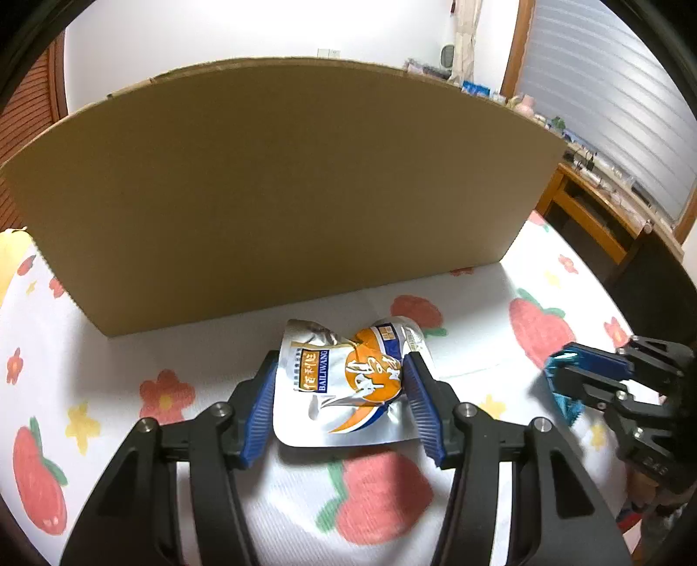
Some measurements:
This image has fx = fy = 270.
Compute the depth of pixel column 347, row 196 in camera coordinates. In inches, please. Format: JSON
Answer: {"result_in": 4.1}
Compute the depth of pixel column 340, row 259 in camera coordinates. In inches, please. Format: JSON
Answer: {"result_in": 5.3}
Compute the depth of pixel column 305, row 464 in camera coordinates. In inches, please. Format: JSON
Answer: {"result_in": 3.8}
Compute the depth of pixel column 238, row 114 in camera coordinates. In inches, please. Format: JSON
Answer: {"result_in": 2.5}
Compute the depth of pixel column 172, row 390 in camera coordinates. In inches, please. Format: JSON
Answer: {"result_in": 4.2}
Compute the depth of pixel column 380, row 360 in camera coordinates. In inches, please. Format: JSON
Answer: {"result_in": 4.5}
